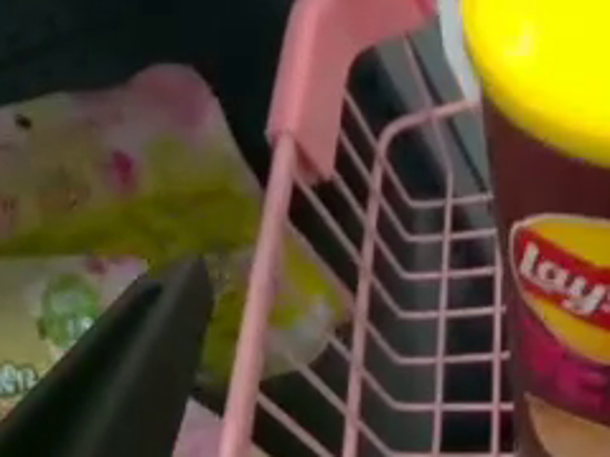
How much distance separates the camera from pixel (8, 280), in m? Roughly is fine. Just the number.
0.34
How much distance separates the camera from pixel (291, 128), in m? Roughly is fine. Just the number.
0.28
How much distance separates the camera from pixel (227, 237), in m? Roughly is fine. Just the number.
0.40
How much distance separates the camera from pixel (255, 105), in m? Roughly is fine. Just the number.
0.49
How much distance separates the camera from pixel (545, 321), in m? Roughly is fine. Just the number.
0.17
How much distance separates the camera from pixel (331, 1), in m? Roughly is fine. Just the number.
0.31
